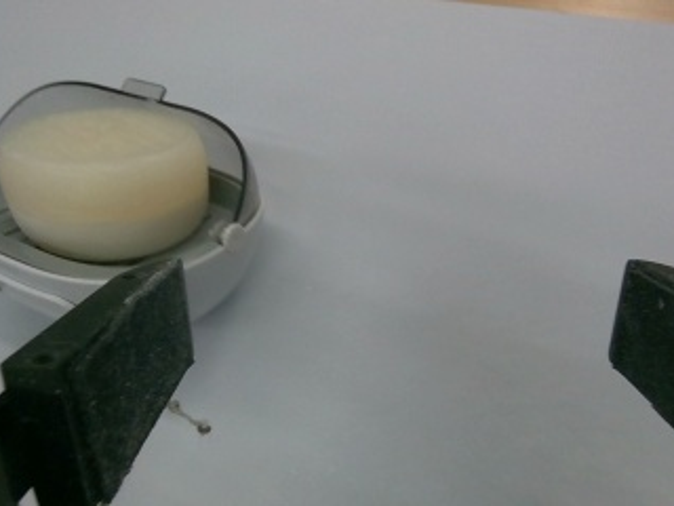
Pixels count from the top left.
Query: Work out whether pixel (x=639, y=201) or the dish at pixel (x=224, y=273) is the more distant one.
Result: pixel (x=639, y=201)
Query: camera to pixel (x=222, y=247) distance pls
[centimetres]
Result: roughly 15.8 cm
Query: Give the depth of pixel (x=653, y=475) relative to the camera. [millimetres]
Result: roughly 138 mm
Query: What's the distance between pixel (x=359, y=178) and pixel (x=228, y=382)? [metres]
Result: roughly 0.109 m
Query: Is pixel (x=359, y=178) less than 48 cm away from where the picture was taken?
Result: yes
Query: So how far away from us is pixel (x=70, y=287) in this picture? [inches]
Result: roughly 6.1 in
